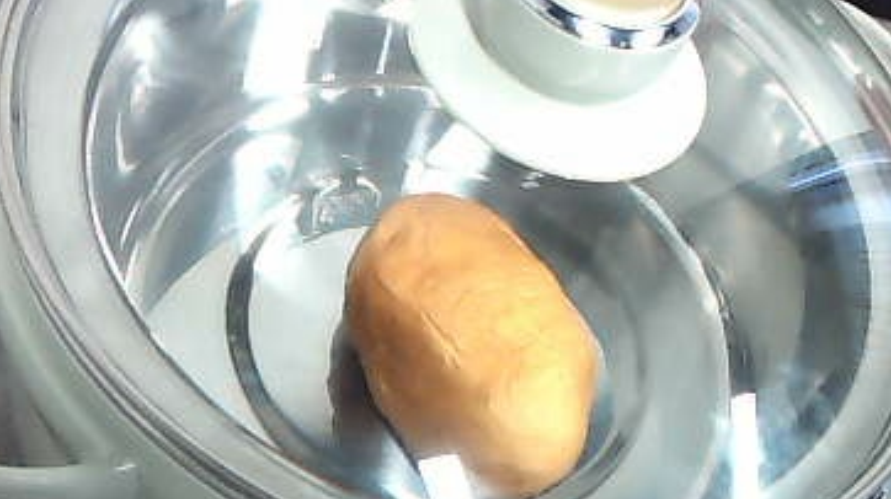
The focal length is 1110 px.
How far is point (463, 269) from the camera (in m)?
0.30
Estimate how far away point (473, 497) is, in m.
0.32
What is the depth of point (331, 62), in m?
0.35
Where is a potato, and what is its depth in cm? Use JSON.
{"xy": [471, 342], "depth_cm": 29.3}
